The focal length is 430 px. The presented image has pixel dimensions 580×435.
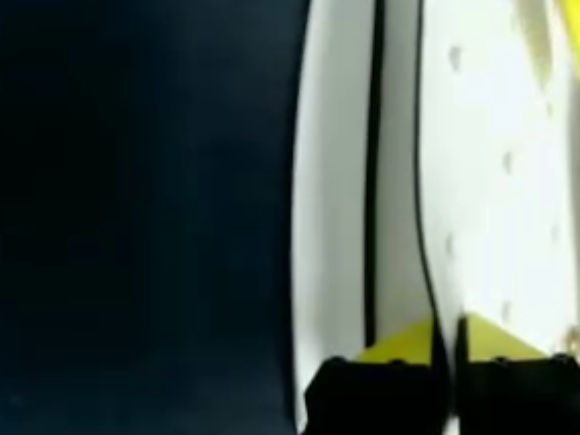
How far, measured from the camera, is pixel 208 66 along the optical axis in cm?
12.5

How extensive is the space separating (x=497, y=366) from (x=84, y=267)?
0.349 feet

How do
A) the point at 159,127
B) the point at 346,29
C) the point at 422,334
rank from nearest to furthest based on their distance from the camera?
the point at 422,334
the point at 159,127
the point at 346,29

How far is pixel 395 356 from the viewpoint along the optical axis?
90mm

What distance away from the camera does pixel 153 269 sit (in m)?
0.122

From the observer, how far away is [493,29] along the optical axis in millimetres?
115

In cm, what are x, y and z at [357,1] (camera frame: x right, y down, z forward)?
(2.0, -7.7, 14.1)

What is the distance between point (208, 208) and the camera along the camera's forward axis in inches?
5.06

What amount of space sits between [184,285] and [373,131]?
0.265 feet

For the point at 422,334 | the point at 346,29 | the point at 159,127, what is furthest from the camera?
the point at 346,29

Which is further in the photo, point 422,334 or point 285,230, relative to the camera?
point 285,230

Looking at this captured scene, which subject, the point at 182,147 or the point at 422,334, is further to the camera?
the point at 182,147

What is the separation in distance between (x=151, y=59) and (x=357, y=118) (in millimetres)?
71

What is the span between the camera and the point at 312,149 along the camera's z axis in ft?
0.454

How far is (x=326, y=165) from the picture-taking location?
0.459 ft

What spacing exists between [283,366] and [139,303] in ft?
0.168

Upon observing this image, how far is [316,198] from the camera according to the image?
0.455 ft

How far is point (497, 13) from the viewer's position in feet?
0.379

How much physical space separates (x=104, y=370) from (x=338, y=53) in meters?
0.127

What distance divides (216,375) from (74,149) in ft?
0.251

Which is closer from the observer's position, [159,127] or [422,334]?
[422,334]

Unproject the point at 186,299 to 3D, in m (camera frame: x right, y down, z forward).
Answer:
(-0.032, 0.024, 0.126)

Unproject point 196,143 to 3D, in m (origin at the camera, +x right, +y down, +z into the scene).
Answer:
(-0.029, -0.021, 0.126)
